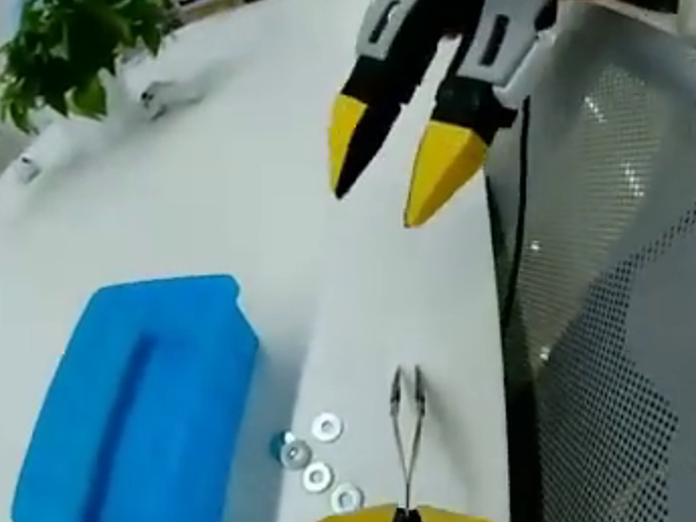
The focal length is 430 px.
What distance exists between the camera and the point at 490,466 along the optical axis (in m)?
0.176

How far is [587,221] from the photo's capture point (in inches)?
9.50

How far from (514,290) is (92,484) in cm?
31.0

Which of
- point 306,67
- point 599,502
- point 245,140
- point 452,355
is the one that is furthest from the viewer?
point 306,67

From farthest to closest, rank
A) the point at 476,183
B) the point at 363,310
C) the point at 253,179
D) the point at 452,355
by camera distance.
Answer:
the point at 253,179
the point at 476,183
the point at 363,310
the point at 452,355

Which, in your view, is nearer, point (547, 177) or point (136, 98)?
point (547, 177)

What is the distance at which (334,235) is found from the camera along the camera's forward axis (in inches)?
12.52

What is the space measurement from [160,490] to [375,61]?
0.831 feet

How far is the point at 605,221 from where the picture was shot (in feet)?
0.739

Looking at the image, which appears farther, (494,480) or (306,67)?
(306,67)

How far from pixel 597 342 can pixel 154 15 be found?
756 mm

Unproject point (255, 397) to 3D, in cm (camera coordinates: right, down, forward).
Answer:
(-5.6, 7.8, 23.7)

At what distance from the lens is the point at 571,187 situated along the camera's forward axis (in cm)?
25.8

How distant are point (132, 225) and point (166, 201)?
0.045 metres

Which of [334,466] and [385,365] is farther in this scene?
[385,365]

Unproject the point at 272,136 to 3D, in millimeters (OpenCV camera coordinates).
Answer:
(-89, -141, 467)

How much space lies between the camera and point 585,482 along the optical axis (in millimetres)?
173

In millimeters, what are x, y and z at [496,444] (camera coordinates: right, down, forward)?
(70, 89, 183)

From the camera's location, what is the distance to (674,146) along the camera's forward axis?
169 mm

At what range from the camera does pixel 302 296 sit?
283 millimetres

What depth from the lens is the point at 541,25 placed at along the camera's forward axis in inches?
5.77

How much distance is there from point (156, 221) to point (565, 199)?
0.371 meters

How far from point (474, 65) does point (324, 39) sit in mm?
676
